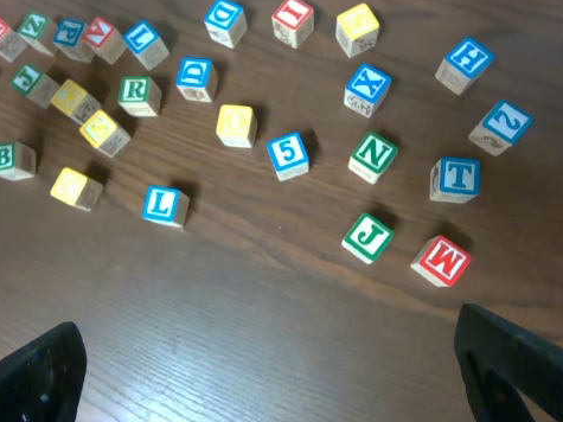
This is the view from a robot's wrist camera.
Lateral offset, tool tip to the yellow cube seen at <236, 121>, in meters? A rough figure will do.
0.02 meters left to line up with the yellow cube seen at <236, 121>.

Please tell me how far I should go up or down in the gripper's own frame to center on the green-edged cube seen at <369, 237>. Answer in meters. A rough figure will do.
The up/down move of the end effector in its own frame that lines it up with the green-edged cube seen at <369, 237> is 0.08 meters down.

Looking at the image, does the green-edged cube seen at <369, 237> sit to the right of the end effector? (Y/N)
Y

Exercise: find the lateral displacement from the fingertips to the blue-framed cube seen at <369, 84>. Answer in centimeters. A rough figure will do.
Maybe 10 centimeters right.

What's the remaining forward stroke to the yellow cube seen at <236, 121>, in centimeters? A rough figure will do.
Still 28 centimeters.

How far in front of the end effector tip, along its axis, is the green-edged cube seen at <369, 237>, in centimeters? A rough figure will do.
It's 20 centimeters.

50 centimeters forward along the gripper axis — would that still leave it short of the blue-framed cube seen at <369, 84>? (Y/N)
N

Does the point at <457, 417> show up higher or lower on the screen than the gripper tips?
In the frame, the point at <457, 417> appears lower than the gripper tips.

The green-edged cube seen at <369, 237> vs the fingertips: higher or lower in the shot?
In the shot, the green-edged cube seen at <369, 237> appears higher than the fingertips.

